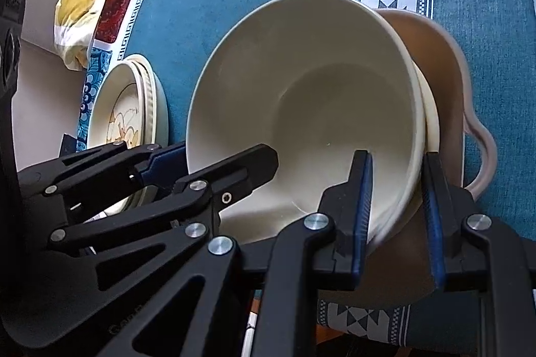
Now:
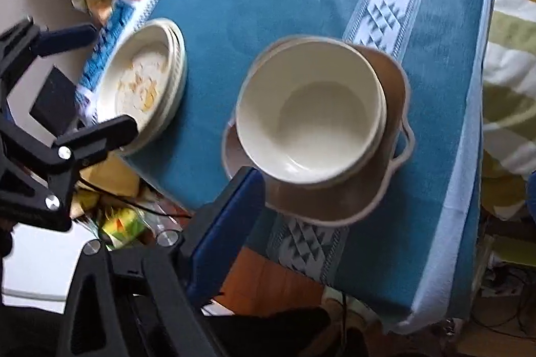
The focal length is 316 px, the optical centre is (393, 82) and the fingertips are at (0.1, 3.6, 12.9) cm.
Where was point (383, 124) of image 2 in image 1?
[432, 118]
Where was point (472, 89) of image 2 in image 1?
out of view
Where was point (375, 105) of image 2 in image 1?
[408, 84]
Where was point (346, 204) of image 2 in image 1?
[406, 253]
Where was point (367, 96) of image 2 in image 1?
[393, 72]
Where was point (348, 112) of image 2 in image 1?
[375, 109]
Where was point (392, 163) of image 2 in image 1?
[470, 190]
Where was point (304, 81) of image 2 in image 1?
[296, 74]
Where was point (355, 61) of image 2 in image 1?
[360, 18]
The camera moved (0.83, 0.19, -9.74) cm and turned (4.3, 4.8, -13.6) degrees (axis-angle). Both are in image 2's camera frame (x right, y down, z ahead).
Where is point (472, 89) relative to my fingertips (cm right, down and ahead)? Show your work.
Same point in image 1: out of view, so can't triangulate
Depth ≈ 27.2 cm
Right of the camera ≈ 7.0 cm
Down from the camera ≈ 0.6 cm
From the fingertips = (right, down, depth) − fingertips = (7.0, 0.6, 27.2) − (0.1, 3.6, 12.9) = (6.9, -3.0, 14.3) cm
If I closed now, would that point be between the fingertips? no
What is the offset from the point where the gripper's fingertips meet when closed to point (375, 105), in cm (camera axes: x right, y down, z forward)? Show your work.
Same point in image 1: (408, 84)
Lens distortion: small
With the camera's turn undone = (408, 84) rotated by (-4.3, -4.8, 13.6) degrees = (378, 108)
Shift in x = 378 − 375 = 3 px, too small to triangulate
Depth ≈ 22.8 cm
Right of the camera = (x − centre x) × depth ÷ focal length = (375 − 393) × 22.8 ÷ 316 = -1.3 cm
Down from the camera = (y − centre y) × depth ÷ focal length = (105 − 82) × 22.8 ÷ 316 = 1.7 cm
From the fingertips = (right, down, depth) − fingertips = (-1.3, 1.7, 22.8) − (0.1, 3.6, 12.9) = (-1.4, -1.9, 9.9) cm
If I closed now, would that point be between the fingertips? no
